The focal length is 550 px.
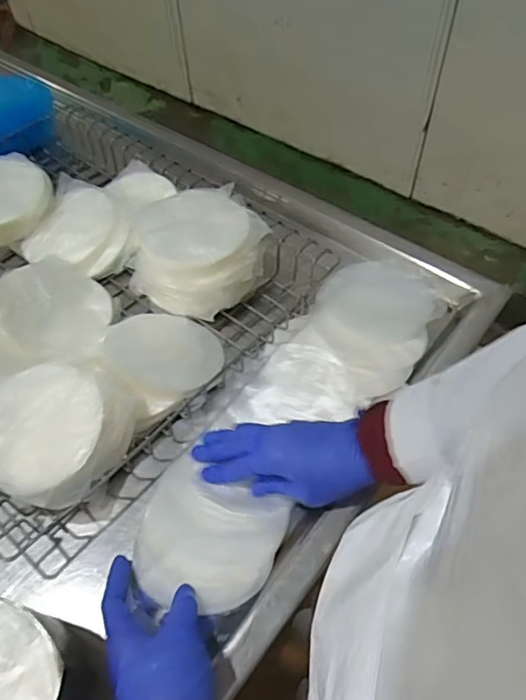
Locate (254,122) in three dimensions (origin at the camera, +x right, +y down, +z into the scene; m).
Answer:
(-0.031, -0.806, 1.961)

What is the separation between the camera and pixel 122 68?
245.7cm

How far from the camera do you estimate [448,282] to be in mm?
652

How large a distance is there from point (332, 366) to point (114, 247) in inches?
11.87

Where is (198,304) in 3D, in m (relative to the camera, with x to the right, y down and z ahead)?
(-0.072, -0.051, 0.614)

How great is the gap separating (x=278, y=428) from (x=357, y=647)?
29.7 centimetres

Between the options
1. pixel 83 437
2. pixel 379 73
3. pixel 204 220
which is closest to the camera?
pixel 83 437

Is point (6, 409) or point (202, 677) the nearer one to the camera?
point (202, 677)

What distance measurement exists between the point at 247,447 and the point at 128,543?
0.140m

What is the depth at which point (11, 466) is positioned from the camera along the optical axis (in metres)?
0.491

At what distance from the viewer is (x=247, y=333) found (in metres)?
0.637

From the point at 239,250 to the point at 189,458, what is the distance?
230 millimetres

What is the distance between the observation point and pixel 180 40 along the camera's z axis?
1902mm

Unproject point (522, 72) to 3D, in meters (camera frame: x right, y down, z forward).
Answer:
(0.553, -0.591, 1.182)

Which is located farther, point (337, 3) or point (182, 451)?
point (337, 3)

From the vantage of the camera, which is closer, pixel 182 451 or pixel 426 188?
pixel 182 451

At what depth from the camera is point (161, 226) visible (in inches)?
24.91

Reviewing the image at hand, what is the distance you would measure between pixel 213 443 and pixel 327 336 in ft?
0.562

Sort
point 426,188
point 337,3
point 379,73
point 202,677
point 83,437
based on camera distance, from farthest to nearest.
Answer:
point 426,188, point 379,73, point 337,3, point 83,437, point 202,677

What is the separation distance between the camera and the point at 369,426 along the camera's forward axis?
1.523 feet

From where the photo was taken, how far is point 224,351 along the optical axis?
2.008 ft

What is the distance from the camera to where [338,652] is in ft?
0.827

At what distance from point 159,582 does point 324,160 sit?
166.4cm
